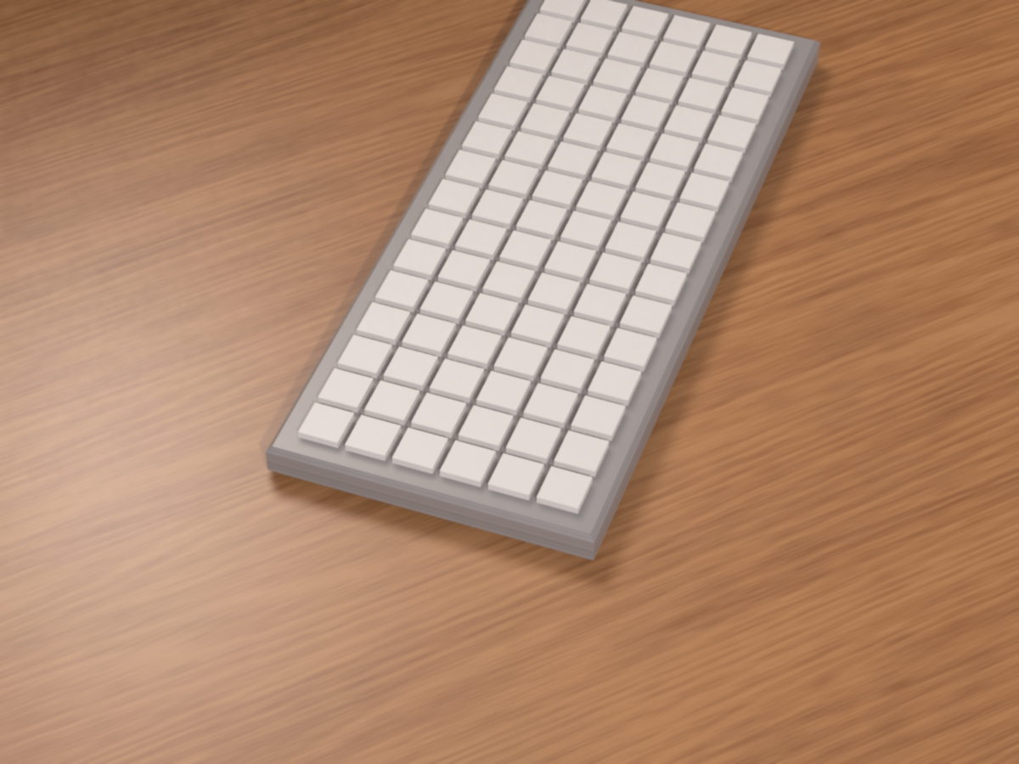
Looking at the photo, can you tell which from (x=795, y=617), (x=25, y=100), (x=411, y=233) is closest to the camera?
(x=795, y=617)

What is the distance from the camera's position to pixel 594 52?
114.2 cm

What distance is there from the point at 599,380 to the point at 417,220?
11.7 centimetres

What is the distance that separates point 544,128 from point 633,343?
13.0 centimetres

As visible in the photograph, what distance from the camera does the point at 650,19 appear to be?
45.50 inches

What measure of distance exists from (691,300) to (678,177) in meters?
0.069

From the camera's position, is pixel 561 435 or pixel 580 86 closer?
pixel 561 435

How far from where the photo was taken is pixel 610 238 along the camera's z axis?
41.79 inches

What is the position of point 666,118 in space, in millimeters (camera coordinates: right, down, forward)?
(66, -111, 1116)

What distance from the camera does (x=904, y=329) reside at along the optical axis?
1.048m

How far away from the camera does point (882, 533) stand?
0.976 metres

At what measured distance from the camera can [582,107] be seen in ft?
3.663

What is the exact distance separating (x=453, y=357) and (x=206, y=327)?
10.6 centimetres

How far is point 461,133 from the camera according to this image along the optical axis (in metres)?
1.110

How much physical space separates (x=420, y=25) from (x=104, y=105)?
0.145 metres

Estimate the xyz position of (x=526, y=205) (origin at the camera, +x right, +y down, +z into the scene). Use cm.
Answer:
(0.7, -7.2, 107.5)

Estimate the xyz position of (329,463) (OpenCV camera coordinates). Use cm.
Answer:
(-6.7, 3.0, 98.5)

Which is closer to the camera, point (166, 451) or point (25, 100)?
point (166, 451)

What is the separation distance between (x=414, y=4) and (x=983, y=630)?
1.363 ft

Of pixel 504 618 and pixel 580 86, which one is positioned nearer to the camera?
pixel 504 618

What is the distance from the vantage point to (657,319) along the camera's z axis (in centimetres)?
103.0

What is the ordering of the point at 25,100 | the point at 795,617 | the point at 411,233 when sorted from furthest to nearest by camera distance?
the point at 25,100 → the point at 411,233 → the point at 795,617

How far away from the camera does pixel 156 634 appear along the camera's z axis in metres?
0.948
